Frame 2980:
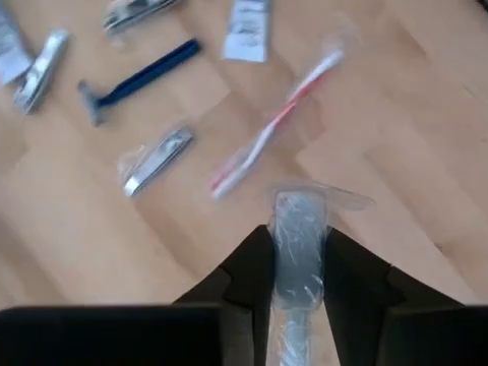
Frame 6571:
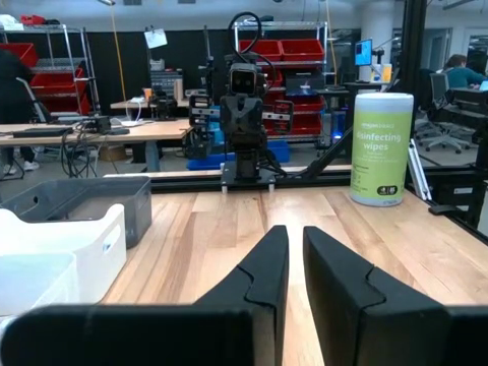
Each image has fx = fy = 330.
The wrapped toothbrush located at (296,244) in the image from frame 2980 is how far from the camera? roughly 9.5 centimeters
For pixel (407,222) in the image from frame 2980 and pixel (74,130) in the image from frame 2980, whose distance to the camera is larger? pixel (74,130) in the image from frame 2980
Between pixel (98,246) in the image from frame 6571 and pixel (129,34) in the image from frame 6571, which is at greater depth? pixel (129,34) in the image from frame 6571
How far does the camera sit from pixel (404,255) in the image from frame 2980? roughly 26.8 centimeters
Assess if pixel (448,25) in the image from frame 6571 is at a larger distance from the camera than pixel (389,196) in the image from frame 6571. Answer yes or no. yes
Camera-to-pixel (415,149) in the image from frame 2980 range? roughly 26.4 centimeters
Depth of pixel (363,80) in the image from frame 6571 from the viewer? roughly 404.0 centimeters
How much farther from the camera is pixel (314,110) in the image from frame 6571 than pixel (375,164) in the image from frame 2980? 421.6 centimeters
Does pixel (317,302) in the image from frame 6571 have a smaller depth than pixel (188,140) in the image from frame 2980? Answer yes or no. yes
